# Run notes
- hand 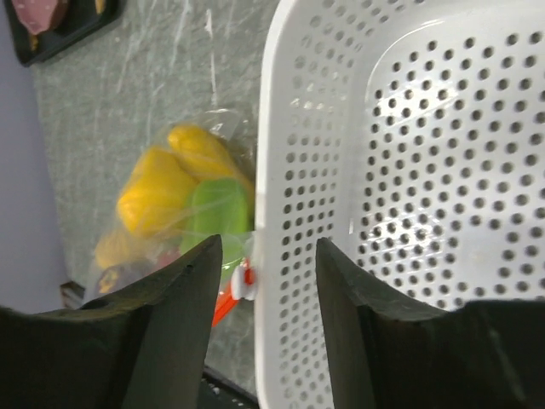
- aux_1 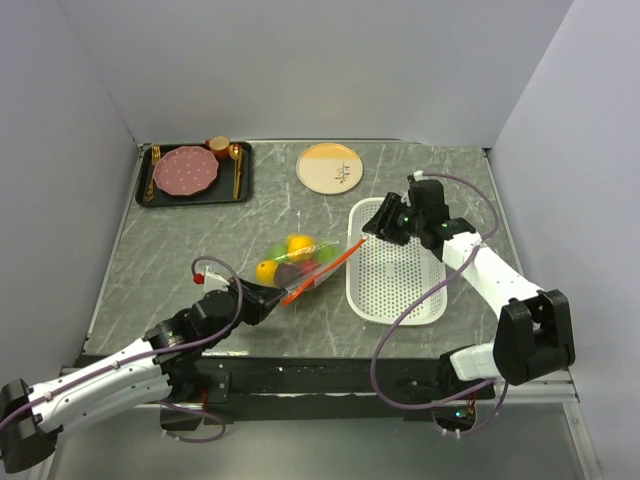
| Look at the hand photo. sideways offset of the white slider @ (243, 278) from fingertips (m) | 0.02 to the left |
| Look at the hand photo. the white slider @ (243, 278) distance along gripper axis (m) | 0.02 |
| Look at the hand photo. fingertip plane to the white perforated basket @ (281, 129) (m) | 0.08 |
